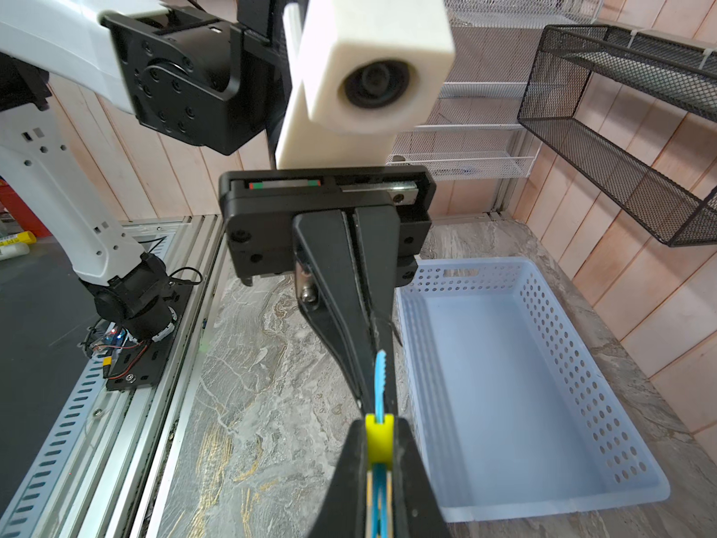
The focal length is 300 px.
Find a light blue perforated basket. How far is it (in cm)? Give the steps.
Position in the image: (529, 440)
Endpoints: (513, 257), (550, 513)
Size in the image = √((550 - 513)² + (513 - 257)²) = 259 px
True size ≈ 35.6 cm
Depth = focal length · true size / size in the image = 300 · 35.6 / 259 = 41.2 cm
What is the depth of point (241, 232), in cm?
12.5
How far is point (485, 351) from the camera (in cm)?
50.9
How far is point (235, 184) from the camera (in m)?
0.12
